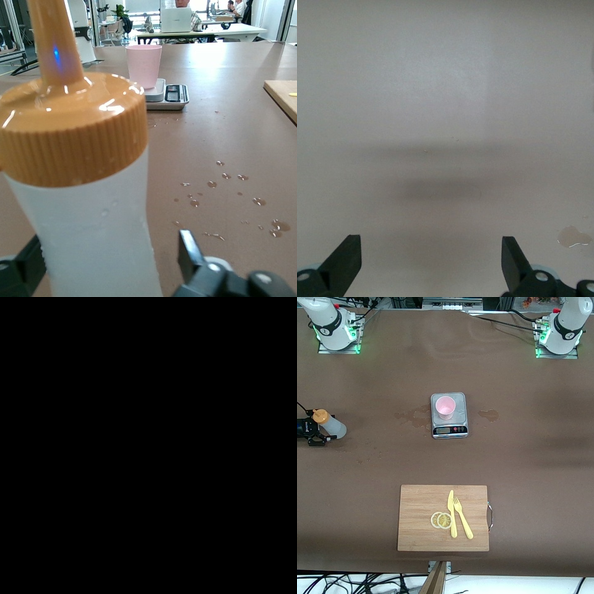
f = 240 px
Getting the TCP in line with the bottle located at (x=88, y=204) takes 0.3 cm to the left and 5.3 cm up.
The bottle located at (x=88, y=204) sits 7.2 cm from the camera.
